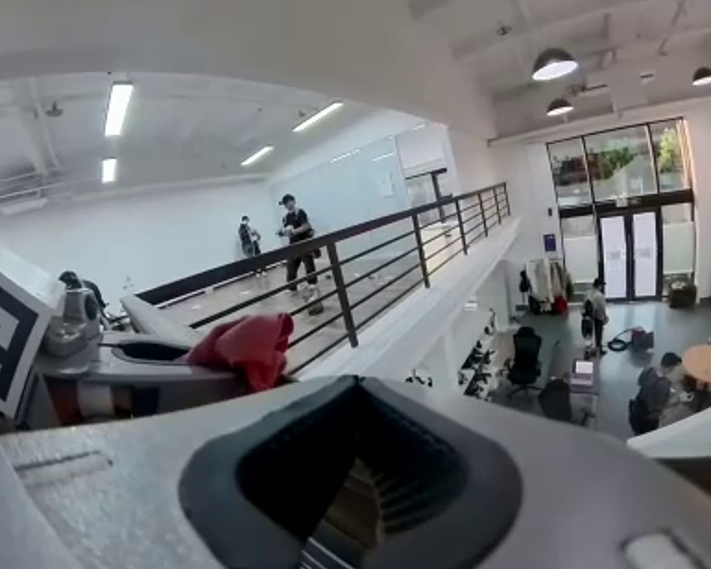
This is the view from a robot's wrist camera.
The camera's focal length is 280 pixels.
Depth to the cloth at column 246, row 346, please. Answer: around 18.5 cm
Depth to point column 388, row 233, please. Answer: around 533.5 cm
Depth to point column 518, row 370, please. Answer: around 435.7 cm
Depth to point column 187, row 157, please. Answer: around 560.3 cm
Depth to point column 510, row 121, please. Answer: around 544.1 cm
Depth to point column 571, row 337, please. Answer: around 513.9 cm
